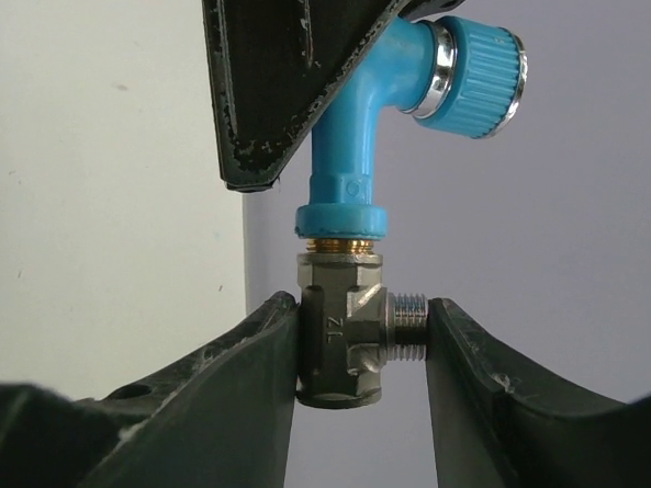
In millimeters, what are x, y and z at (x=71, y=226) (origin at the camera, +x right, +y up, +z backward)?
(-277, 20, -547)

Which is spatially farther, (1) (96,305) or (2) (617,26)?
(2) (617,26)

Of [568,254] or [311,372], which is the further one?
[568,254]

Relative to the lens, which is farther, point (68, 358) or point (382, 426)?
point (382, 426)

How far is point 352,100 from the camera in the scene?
0.132 meters

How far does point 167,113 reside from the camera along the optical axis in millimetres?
702

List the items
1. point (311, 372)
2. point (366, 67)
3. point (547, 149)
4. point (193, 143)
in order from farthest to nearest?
point (193, 143) > point (547, 149) > point (366, 67) > point (311, 372)

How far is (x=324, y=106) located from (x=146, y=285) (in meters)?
0.569

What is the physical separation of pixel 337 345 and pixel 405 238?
65.4 centimetres

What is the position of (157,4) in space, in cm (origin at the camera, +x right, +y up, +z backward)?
(-24.0, 34.5, -69.6)

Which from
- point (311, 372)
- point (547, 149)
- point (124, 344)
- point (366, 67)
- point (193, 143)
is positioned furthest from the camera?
point (193, 143)

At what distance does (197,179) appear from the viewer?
0.753 metres

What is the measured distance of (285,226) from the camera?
86.6cm

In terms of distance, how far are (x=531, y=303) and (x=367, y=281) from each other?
2.028 ft

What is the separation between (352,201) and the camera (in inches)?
5.11

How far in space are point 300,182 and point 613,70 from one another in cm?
52.7

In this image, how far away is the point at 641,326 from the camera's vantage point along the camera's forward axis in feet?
1.955

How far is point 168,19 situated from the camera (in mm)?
717

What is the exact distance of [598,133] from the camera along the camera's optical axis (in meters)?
0.636

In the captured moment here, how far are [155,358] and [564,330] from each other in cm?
56.1

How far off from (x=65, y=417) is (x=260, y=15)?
0.370 ft

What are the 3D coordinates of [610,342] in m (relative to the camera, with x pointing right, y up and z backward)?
(0.391, -0.136, -0.612)

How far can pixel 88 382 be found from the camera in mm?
552
